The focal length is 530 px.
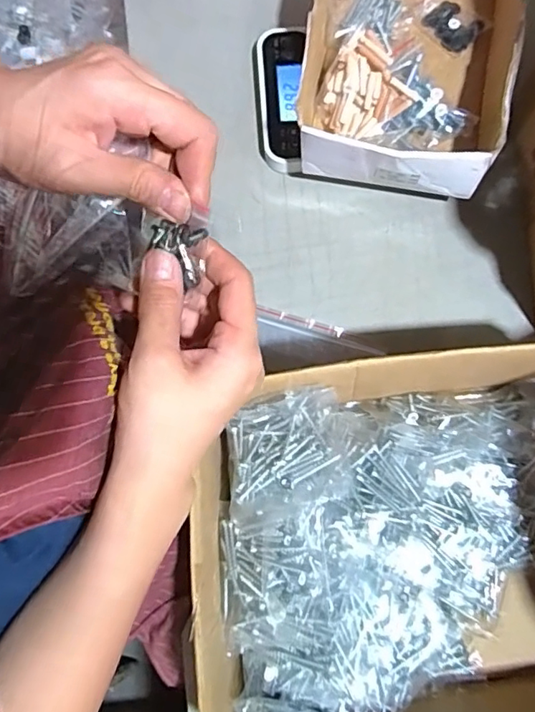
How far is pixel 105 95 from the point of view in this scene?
250 millimetres

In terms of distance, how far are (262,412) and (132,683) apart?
1115 mm

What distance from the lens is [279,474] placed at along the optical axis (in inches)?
14.73

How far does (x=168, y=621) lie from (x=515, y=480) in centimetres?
30.7

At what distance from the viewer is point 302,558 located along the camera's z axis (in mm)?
365

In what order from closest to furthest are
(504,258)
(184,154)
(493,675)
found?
(184,154), (493,675), (504,258)

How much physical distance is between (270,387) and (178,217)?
5.42 inches

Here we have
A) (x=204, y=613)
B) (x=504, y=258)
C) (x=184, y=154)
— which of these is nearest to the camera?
(x=184, y=154)

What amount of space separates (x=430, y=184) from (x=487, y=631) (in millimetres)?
375

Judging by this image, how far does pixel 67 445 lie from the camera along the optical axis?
0.867 feet

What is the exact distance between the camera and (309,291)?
49.6 cm

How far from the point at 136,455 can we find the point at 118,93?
6.84 inches

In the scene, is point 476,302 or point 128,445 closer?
point 128,445

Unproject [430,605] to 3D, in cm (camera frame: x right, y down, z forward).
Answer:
(12.0, 18.2, 37.9)

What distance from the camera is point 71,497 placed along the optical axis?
291mm

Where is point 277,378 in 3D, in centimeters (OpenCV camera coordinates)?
(0.8, 1.5, 36.3)

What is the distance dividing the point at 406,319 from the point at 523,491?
0.585ft

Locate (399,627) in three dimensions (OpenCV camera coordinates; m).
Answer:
(0.094, 0.193, 0.370)

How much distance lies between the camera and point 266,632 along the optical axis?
0.365 meters

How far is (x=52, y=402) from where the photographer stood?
25.7 cm

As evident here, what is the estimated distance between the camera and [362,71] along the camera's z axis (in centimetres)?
44.9

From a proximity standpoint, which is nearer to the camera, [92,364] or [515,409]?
[92,364]

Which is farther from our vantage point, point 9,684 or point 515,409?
point 515,409
